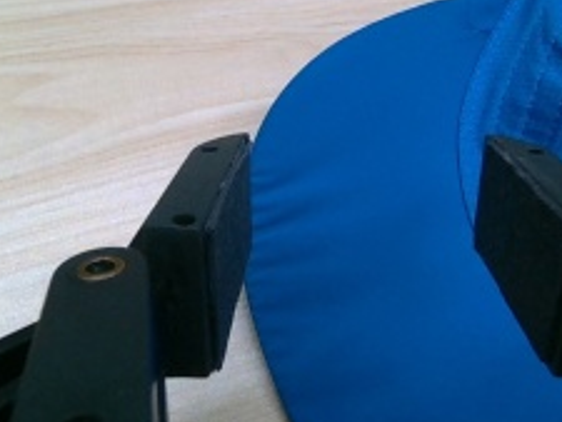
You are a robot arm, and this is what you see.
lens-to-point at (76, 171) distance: 170 mm.
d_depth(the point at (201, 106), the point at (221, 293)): 103 mm.
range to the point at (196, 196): 87 mm.
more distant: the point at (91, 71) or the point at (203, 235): The point at (91, 71).
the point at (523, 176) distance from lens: 87 mm.
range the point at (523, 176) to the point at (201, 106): 124 mm.
